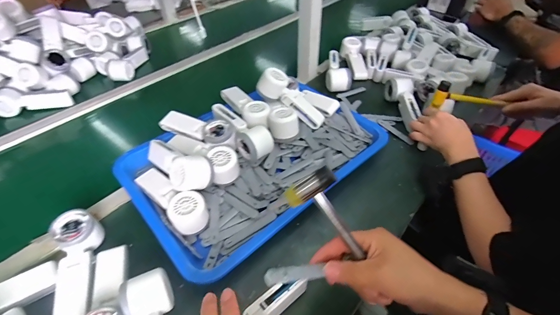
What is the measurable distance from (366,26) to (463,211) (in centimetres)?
85.3

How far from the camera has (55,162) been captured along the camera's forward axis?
2.834 ft

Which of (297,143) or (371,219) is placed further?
(297,143)

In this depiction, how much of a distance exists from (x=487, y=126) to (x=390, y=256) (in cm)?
114.9

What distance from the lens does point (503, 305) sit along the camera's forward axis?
1.016ft

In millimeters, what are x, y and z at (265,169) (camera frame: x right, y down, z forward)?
(-27, 24, 571)

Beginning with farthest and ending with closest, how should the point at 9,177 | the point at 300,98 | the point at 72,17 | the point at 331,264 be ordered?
1. the point at 72,17
2. the point at 9,177
3. the point at 300,98
4. the point at 331,264

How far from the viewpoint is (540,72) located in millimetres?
1050

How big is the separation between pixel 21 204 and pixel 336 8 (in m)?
1.813

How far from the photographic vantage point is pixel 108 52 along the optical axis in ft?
3.003

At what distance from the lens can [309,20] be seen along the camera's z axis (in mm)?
722

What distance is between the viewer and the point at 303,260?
18.29 inches

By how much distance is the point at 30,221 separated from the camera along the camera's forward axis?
0.767m

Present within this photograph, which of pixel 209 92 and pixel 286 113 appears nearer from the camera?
pixel 286 113

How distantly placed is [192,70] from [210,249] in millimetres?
1412

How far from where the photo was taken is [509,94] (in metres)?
0.612

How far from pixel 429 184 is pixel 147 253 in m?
0.525

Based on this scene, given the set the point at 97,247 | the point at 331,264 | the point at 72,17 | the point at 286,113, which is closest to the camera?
the point at 331,264

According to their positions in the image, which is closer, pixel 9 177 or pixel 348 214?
pixel 348 214

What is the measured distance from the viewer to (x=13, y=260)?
0.451 metres

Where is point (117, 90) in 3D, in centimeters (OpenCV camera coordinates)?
(-45.4, -18.7, 82.2)

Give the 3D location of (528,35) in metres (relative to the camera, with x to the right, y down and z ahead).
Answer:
(0.781, -0.383, 0.923)

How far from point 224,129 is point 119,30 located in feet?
2.204
